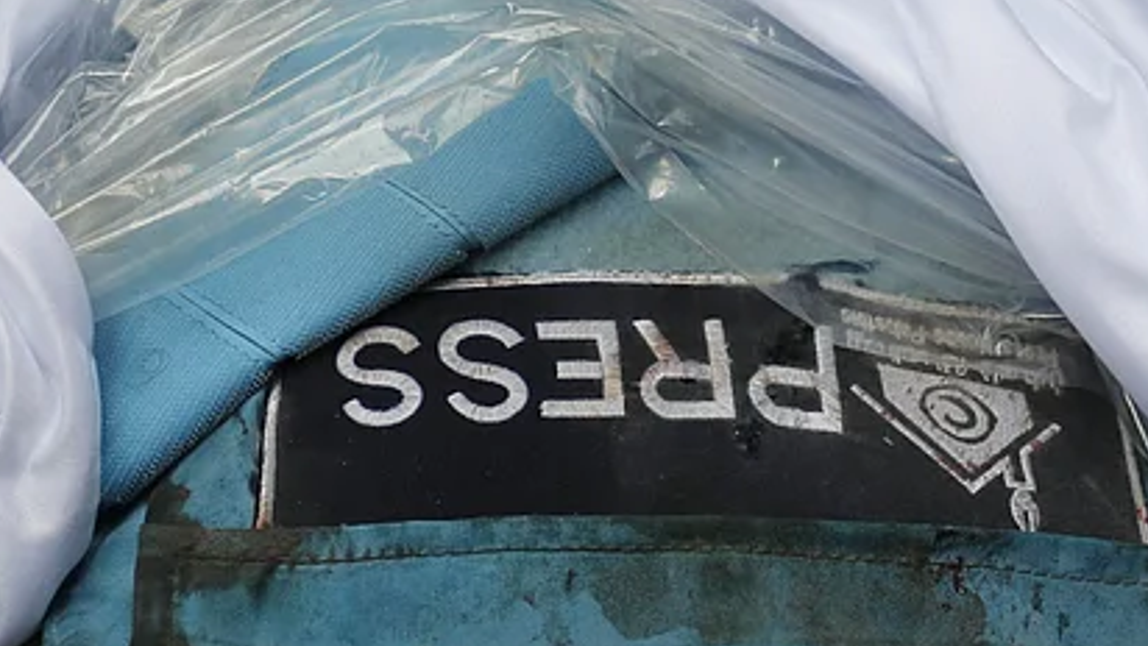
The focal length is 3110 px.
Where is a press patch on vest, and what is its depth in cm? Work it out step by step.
Location: (697, 410)
Endpoints: (271, 405), (1127, 432)
Apparent size = sqrt((1127 - 271)**2 + (432 - 405)**2) = 856 px
Actual size ~ 23.2 cm
Depth = focal length * actual size / apparent size = 3110 * 23.2 / 856 = 84.3 cm
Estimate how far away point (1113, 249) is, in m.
0.87
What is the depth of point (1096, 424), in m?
0.87
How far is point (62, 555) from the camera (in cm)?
81.1
